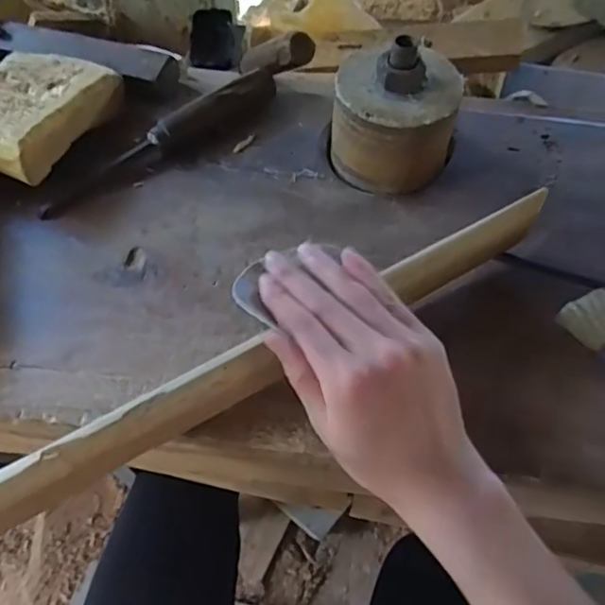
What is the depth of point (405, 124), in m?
0.413
